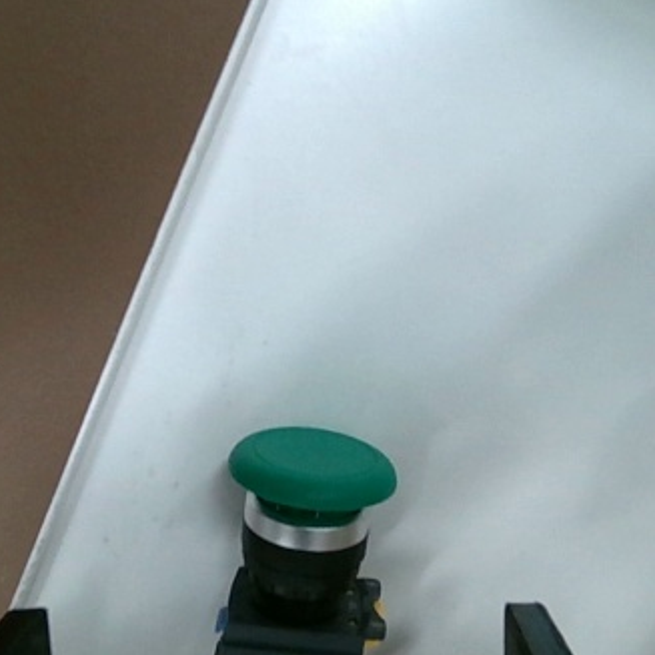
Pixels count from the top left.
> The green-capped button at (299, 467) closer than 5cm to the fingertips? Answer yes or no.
Yes.
